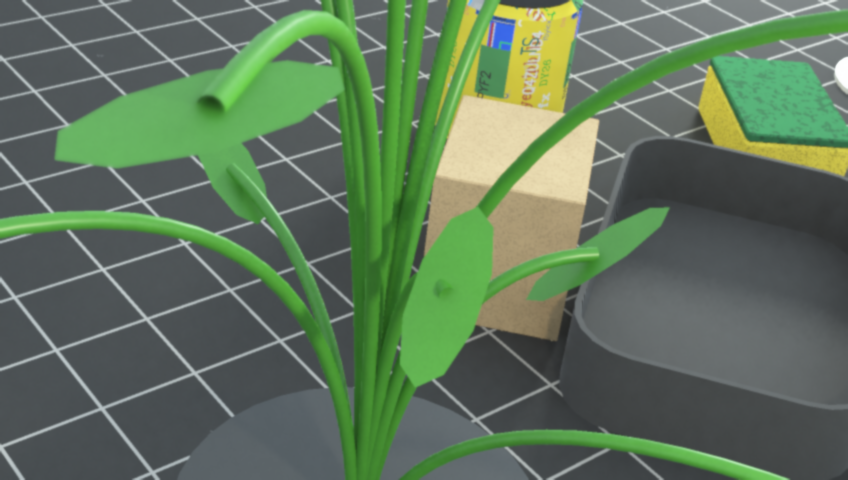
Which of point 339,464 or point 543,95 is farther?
point 543,95

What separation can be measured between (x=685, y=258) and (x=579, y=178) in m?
0.128

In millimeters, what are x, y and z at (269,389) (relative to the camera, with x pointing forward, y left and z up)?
(607, 72, -70)

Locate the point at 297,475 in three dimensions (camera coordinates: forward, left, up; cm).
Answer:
(41.8, 4.1, -7.5)

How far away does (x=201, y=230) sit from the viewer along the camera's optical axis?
0.306 meters

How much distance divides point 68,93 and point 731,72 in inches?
16.61

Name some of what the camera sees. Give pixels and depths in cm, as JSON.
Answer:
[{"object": "sponge", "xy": [774, 112], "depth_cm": 80.3}, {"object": "box", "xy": [525, 210], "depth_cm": 62.0}]

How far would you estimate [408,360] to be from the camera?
30.3cm

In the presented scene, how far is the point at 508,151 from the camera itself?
0.644 m

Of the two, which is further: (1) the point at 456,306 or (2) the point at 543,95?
(2) the point at 543,95

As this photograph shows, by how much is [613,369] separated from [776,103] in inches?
11.73

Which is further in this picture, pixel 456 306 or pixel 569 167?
pixel 569 167

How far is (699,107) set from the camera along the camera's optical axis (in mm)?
879

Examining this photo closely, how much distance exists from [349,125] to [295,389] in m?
0.292

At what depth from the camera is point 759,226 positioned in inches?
30.07

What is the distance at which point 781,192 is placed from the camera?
754 millimetres

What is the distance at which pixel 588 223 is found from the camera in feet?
2.470

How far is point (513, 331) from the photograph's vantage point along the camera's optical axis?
0.660m
